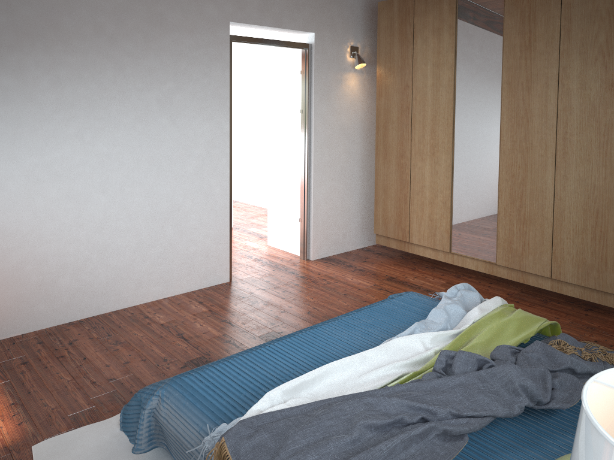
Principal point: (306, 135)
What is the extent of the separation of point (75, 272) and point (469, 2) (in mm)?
3674

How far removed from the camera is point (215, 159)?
14.1ft

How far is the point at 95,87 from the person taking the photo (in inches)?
143

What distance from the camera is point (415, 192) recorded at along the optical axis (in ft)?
15.9

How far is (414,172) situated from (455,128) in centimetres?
59

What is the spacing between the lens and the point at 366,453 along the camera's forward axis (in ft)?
5.23

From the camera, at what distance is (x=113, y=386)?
279 cm

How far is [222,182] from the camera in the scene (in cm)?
435

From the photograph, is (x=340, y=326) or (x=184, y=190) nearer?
(x=340, y=326)

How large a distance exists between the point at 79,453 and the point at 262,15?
3375 mm

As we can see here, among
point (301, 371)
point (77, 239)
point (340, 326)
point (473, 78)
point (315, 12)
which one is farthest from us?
point (315, 12)

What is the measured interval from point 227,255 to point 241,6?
2102mm

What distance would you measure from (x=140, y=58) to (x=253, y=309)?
202 cm

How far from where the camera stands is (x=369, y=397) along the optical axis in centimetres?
188

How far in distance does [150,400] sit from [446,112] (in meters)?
3.28

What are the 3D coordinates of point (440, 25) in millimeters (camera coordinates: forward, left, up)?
(4577, -1167, 961)

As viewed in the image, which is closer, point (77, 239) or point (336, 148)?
point (77, 239)

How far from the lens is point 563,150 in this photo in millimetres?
3822

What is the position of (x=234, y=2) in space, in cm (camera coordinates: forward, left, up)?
(434, 60, 110)

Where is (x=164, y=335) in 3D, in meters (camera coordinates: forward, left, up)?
(3.40, 0.93, -1.30)

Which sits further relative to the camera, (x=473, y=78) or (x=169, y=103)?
(x=473, y=78)

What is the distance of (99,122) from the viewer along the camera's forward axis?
366 cm

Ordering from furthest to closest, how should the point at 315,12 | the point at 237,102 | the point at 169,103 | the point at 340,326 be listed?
1. the point at 237,102
2. the point at 315,12
3. the point at 169,103
4. the point at 340,326
